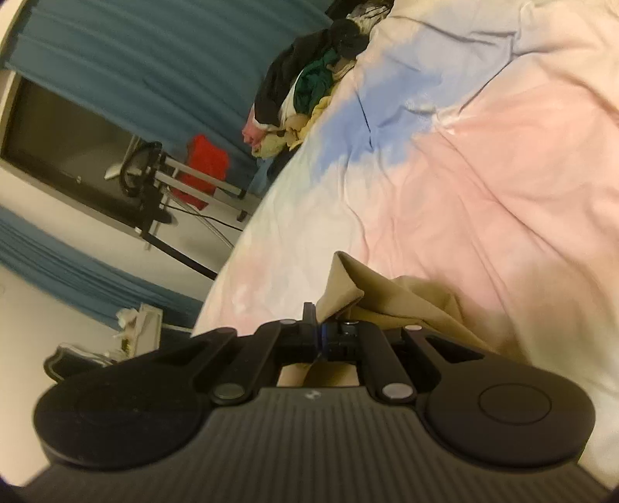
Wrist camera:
camera depth of the spot at pixel 74,311 - 1.52 metres
the spot at pixel 250,322 depth estimate - 0.48 metres
the spot at pixel 214,115 depth - 1.37 metres
straight-line distance the spot at pixel 294,165 to the spot at pixel 74,311 - 2.08 metres
deeper object, the spot at pixel 294,165 vs the spot at pixel 81,261 - The spot at pixel 81,261
the spot at pixel 110,207 camera depth - 1.56 metres
estimated depth of the spot at pixel 160,180 - 0.96 metres
